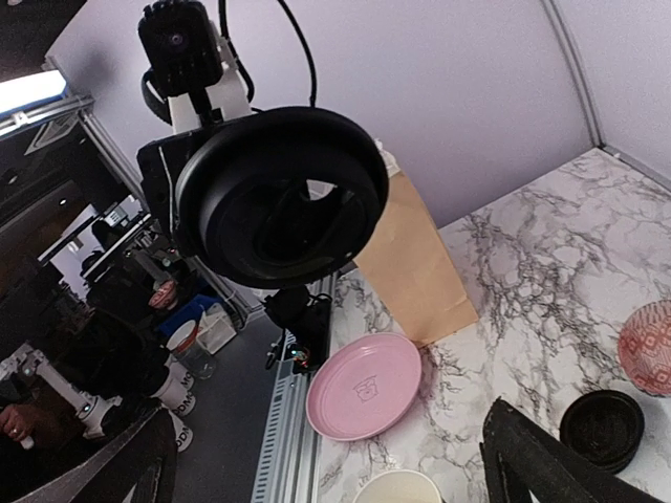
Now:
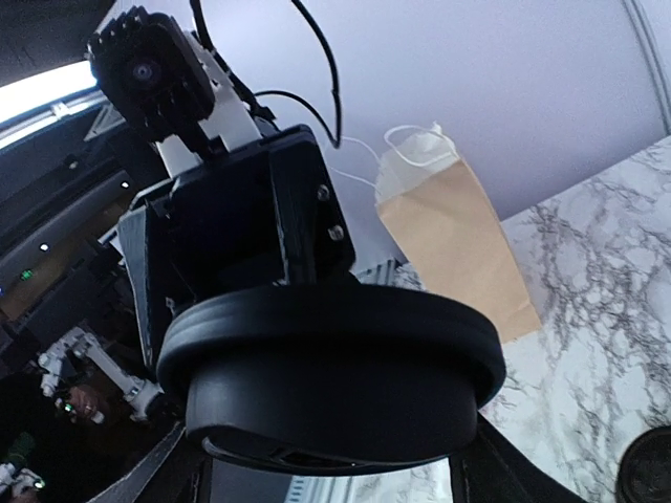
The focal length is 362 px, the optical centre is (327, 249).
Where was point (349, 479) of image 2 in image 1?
[312, 470]
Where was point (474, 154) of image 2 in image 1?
[413, 170]
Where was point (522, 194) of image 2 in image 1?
[456, 204]
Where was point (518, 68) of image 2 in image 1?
[453, 90]
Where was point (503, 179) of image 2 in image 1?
[438, 191]
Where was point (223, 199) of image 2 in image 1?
moved
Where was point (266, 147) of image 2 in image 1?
moved
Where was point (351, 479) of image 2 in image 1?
[315, 470]
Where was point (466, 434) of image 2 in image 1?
on the gripper
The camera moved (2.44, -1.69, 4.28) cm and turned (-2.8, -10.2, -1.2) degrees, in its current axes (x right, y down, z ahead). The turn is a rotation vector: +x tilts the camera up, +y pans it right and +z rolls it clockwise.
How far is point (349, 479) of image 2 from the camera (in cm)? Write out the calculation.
Match in image 1: (312, 470)
Lens distortion: too large to triangulate
Depth ≈ 42.3 cm
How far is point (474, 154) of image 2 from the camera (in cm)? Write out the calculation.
Match in image 1: (413, 170)
Lens distortion: too large to triangulate
Depth ≈ 66.8 cm
